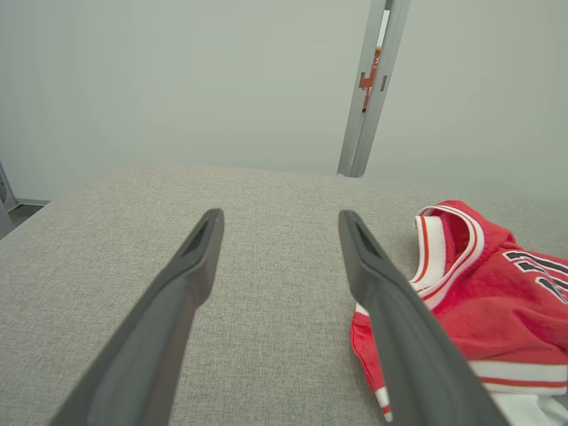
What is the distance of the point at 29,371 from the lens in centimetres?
17.8

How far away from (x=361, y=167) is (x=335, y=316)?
61.7 cm

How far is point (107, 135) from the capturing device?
0.724 metres

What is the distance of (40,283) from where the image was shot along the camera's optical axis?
0.780ft

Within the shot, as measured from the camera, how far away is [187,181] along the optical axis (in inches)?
16.08

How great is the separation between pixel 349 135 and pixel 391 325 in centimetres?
72.5

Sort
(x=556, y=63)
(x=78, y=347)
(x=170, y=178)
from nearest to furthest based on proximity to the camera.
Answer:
(x=78, y=347) < (x=170, y=178) < (x=556, y=63)

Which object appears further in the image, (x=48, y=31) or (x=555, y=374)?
(x=48, y=31)

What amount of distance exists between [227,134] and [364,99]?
350 mm

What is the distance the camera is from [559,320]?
0.175 metres

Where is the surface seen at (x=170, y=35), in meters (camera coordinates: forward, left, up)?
(0.610, 0.251, 0.395)

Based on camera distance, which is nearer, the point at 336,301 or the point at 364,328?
the point at 364,328

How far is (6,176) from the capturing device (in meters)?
0.775

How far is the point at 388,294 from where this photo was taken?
0.238ft

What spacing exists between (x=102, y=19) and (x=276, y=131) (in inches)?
18.02

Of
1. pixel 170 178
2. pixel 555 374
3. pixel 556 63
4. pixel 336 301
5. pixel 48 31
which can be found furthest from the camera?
pixel 556 63

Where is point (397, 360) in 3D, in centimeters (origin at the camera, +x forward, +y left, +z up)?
(6.2, -2.4, -3.1)

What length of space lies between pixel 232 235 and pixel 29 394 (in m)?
0.194

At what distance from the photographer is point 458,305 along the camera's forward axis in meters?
0.214

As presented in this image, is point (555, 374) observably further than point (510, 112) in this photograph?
No

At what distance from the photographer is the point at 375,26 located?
24.21 inches

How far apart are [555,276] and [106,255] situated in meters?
0.384

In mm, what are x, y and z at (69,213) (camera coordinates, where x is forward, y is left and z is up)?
(333, 258, -1)
